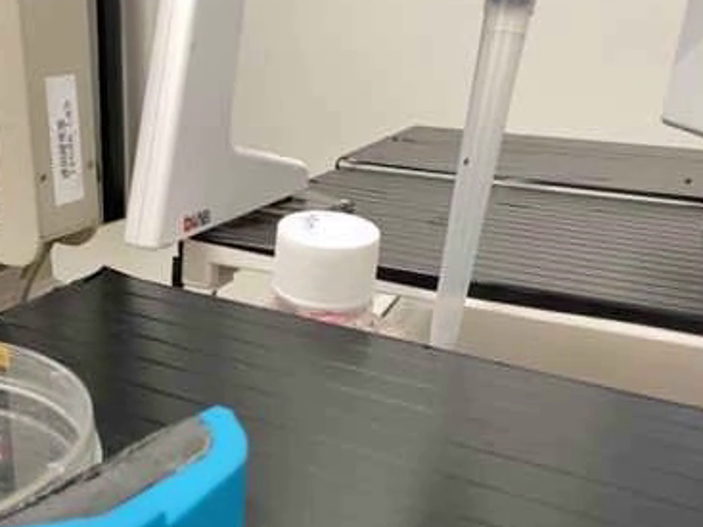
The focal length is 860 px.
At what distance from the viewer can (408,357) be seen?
28.4cm

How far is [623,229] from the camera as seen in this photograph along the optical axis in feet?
1.759

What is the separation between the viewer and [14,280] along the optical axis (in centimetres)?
47.6

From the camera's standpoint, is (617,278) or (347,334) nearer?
(347,334)

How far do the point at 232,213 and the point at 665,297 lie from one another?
0.724 feet

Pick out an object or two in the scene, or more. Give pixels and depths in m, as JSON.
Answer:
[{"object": "white-capped bottle", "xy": [326, 265], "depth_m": 0.328}]

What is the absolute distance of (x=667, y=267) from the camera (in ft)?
1.452

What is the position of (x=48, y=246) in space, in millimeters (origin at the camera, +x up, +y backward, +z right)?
(9, -397, -142)

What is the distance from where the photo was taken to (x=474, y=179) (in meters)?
0.334

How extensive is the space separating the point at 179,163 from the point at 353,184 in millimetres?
250

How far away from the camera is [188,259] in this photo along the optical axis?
43.7cm

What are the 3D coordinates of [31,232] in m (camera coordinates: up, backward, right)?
(0.014, -0.381, -0.144)

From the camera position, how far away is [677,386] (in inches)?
13.79

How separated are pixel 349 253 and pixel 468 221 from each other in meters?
0.047

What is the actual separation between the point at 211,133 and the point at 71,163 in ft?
0.248

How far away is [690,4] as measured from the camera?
62.9cm
